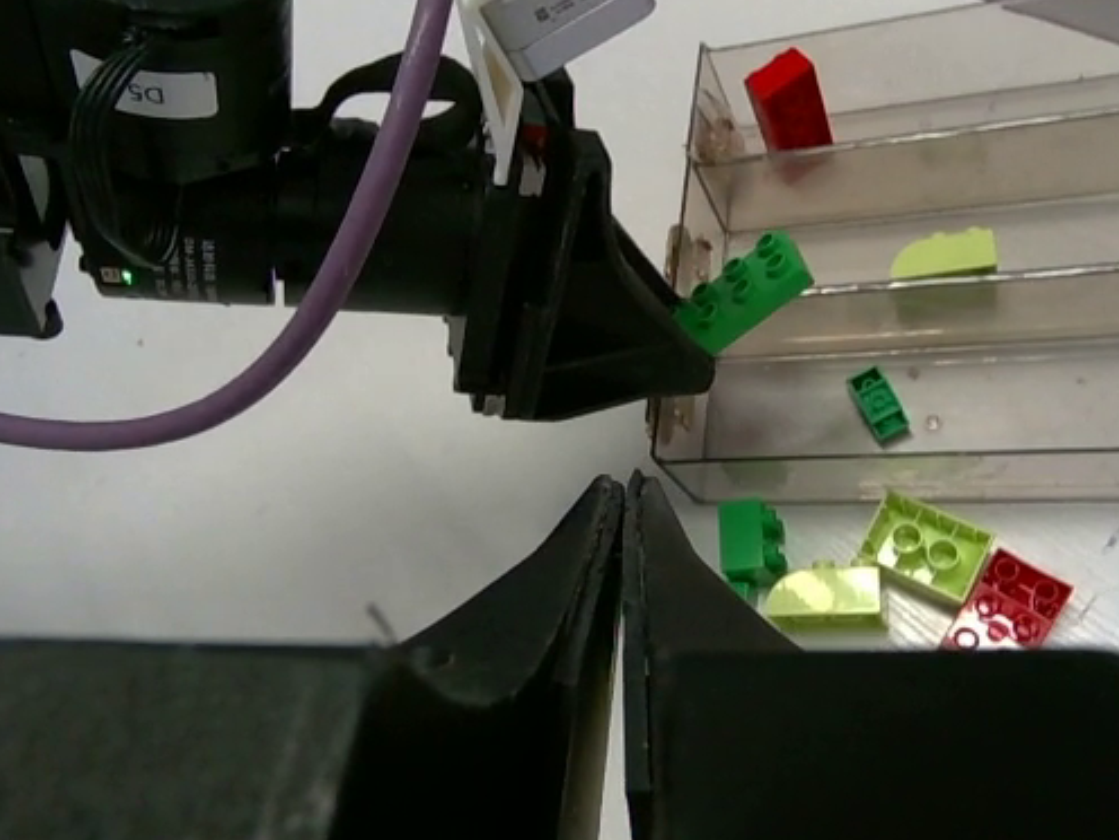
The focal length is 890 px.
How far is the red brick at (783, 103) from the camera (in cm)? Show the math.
Physical size ≈ 3.8 cm
Edge pixels: (754, 111), (822, 93)
Apparent size = √((822 - 754)² + (111 - 93)²) = 70 px
Depth = focal length · physical size / apparent size = 890 · 3.8 / 70 = 48.3 cm
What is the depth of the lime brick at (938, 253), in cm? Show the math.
Physical size ≈ 4.5 cm
Edge pixels: (895, 257), (996, 249)
Apparent size = √((996 - 895)² + (257 - 249)²) = 101 px
Depth = focal length · physical size / apparent size = 890 · 4.5 / 101 = 39.7 cm
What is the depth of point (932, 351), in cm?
42.2
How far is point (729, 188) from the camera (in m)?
0.455
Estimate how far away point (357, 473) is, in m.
0.506
